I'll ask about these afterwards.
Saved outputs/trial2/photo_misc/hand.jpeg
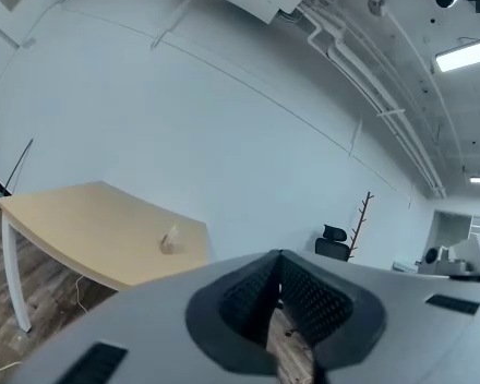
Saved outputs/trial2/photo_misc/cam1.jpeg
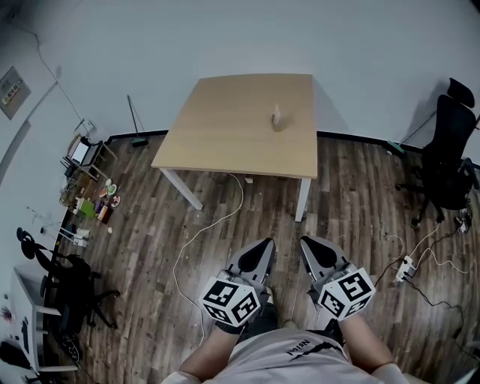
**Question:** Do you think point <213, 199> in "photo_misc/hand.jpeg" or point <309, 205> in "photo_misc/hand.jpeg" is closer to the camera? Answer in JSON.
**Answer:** {"answer": "point <213, 199> in \"photo_misc/hand.jpeg\""}

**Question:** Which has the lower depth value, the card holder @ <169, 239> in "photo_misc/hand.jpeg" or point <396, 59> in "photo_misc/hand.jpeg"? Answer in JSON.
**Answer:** {"answer": "card holder @ <169, 239> in \"photo_misc/hand.jpeg\""}

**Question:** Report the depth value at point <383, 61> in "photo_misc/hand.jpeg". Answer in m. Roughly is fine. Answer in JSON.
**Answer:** {"answer_m": 1.1}

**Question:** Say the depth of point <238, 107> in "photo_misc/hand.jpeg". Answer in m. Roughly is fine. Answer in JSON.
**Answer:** {"answer_m": 1.4}

